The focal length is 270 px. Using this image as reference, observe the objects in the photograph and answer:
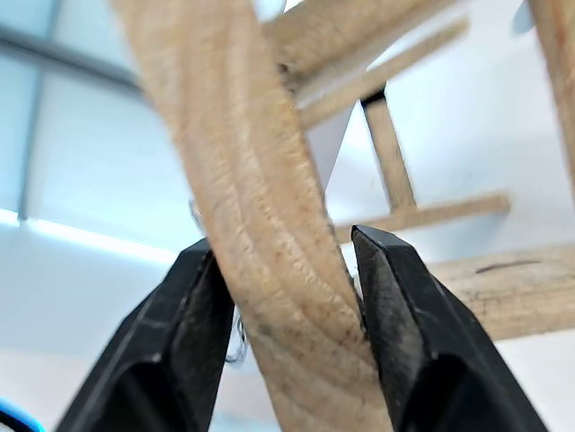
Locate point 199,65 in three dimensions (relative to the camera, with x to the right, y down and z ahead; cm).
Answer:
(-2.2, -3.8, 6.5)

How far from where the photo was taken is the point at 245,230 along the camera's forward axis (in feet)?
0.219

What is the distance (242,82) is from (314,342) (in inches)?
2.65

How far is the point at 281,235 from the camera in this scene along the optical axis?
2.66 inches

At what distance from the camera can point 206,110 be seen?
2.60 inches

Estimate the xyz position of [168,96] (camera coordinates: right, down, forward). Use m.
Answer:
(-0.030, -0.031, 0.066)

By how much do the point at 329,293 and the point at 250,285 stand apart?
2.0 centimetres

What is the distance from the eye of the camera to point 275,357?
72mm

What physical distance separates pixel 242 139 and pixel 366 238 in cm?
4.3

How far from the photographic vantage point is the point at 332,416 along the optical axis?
73mm

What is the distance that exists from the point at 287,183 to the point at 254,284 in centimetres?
2.6

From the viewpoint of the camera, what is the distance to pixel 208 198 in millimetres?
66

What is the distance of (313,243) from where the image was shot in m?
0.067

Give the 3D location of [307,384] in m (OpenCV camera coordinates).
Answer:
(0.004, 0.043, 0.074)

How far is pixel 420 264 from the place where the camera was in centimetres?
6.6

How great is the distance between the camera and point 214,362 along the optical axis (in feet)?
0.216

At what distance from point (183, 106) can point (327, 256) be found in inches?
1.99
